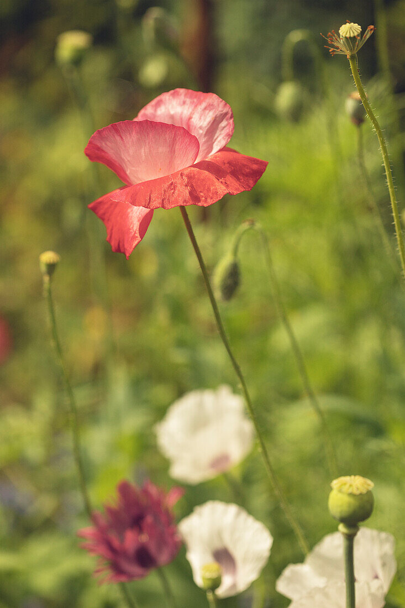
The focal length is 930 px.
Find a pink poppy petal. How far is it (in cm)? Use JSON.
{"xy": [197, 183], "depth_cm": 44.1}
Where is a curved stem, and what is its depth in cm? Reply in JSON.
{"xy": [245, 391], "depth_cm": 46.5}
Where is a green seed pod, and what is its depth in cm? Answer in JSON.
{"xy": [351, 499], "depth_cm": 41.2}
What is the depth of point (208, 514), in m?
0.546
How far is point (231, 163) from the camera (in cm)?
45.2
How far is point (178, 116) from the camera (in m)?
0.492
